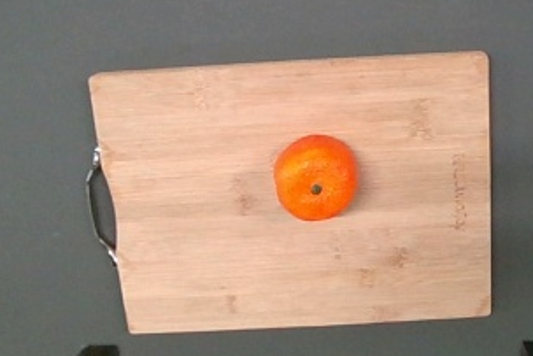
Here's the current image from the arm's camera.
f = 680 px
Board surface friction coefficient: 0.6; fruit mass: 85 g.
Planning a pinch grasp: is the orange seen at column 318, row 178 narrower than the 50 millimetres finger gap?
No

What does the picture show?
An orange citrus fruit sits on a light rectangular board with a handle, on a dark grey surface.

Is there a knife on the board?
No, there is no knife on the board.

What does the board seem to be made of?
Wood, possibly bamboo.

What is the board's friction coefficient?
0.6

